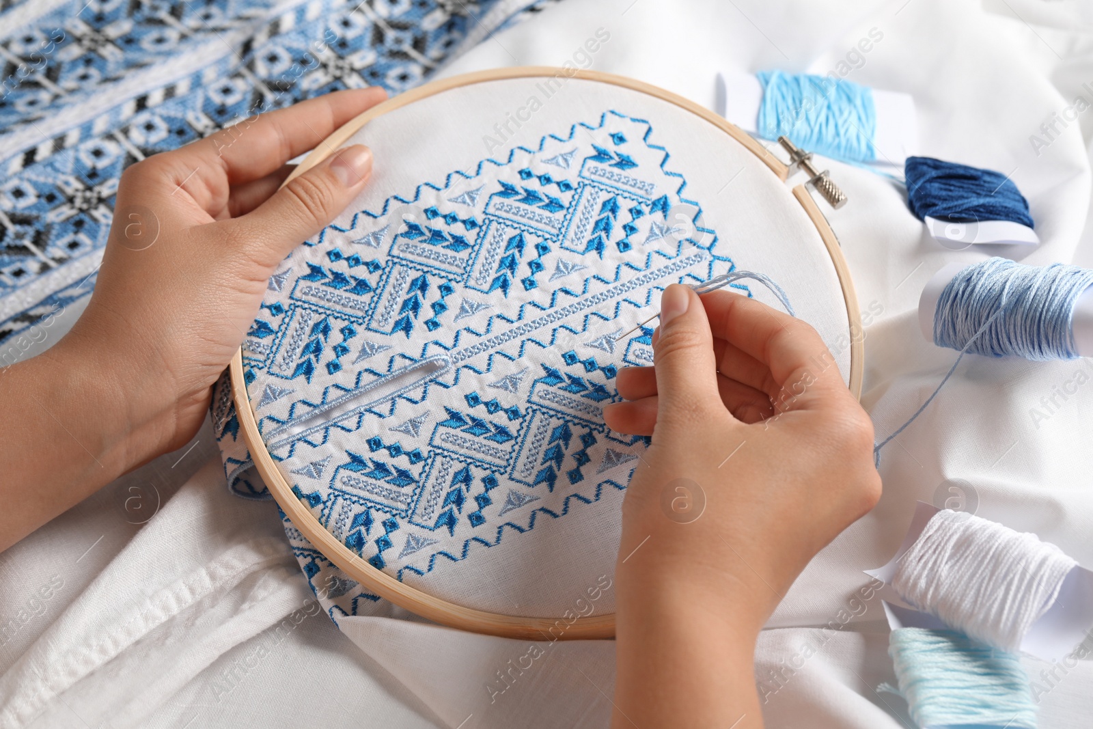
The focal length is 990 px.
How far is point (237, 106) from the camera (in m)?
0.432
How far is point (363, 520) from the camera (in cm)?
30.6
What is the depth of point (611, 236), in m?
0.324
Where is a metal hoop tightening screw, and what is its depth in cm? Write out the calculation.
Location: (812, 174)
Edges: (779, 138), (843, 204)
Span in the image = √((843 − 779)² + (204 − 138)²) = 92 px
Actual span ≈ 3.1 cm
Depth = focal length × actual span ÷ span in the image = 990 × 3.1 ÷ 92 = 33.4 cm
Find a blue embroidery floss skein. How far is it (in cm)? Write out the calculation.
Location: (962, 193)
Edges: (904, 177), (1027, 208)
Span in the image = √((1027 − 904)² + (208 − 177)²) = 127 px
Actual span ≈ 4.8 cm
Depth = focal length × actual span ÷ span in the image = 990 × 4.8 ÷ 127 = 37.4 cm
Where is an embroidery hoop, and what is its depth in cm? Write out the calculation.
Location: (391, 583)
Edges: (348, 574), (706, 111)
Span in the image = √((706 − 348)² + (574 − 111)²) = 585 px
Actual span ≈ 18.1 cm
Depth = focal length × actual span ÷ span in the image = 990 × 18.1 ÷ 585 = 30.6 cm
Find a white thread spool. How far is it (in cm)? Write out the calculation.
Location: (981, 577)
Edges: (901, 559), (1058, 592)
Span in the image = √((1058 − 901)² + (592 − 559)²) = 160 px
Actual span ≈ 4.8 cm
Depth = focal length × actual span ÷ span in the image = 990 × 4.8 ÷ 160 = 29.7 cm
